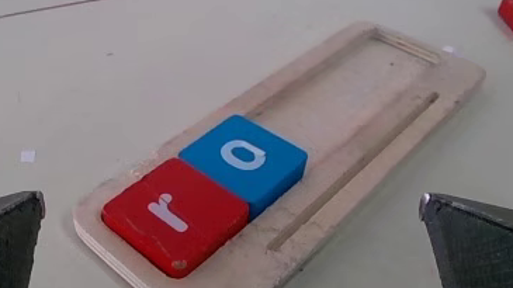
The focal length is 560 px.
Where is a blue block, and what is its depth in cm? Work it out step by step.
Pixel: (241, 155)
Edges: (213, 129), (284, 191)
Size in pixels = sqrt((284 - 213)^2 + (191 - 129)^2) = 94 px
Real size: about 3.0 cm
Distance from the camera = focal length * real size / size in pixels = 560 * 3.0 / 94 = 17.9 cm
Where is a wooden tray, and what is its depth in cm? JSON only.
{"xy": [361, 99], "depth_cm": 20.2}
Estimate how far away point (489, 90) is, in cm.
21.3
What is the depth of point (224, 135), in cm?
17.4
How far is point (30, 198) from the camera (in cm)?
9.5
